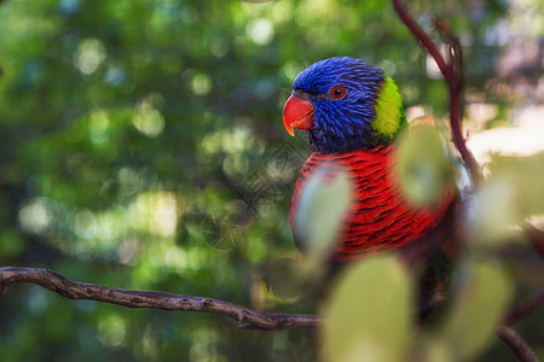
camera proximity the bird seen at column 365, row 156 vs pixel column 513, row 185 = pixel column 513, row 185
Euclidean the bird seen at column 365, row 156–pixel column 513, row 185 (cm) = 16.7
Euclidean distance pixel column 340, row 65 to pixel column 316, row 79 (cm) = 1.2
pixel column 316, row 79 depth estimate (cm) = 33.3
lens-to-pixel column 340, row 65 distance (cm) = 33.1
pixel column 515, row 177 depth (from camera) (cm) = 15.9
